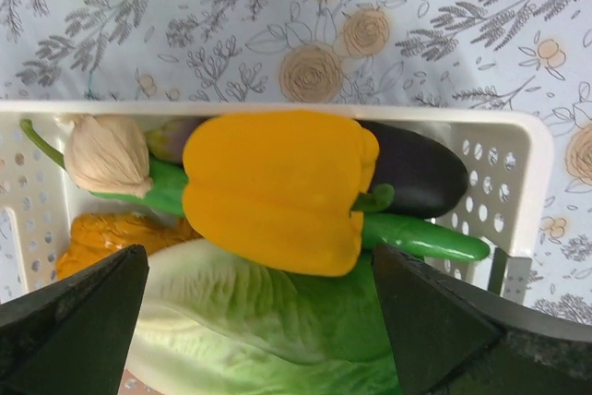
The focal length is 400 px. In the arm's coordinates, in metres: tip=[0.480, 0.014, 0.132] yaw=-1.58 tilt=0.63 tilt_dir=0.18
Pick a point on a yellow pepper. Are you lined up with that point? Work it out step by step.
Yellow pepper: at (278, 165)
Spot straight below the gripper: (266, 234)
Offset right in the image: about 0.004 m
Offset up in the image: about 0.029 m
Image right, in the arm's axes = (cos(yaw), sin(yaw)) = (cos(-1.58), sin(-1.58)) = (-0.009, -1.000)
Image up, in the arm's axes = (-sin(yaw), cos(yaw)) = (1.000, -0.009)
Move = offset right * image right + offset up * image up = 0.004 * (-0.009, -1.000) + 0.029 * (1.000, -0.009) = (0.029, -0.004) m
New position = tip + move = (0.480, 0.014) + (0.029, -0.004) = (0.509, 0.010) m
Distance to move = sqrt(0.029^2 + (-0.004)^2) = 0.029 m
Lined up (within 0.02 m)? 0.029 >= 0.02, so no
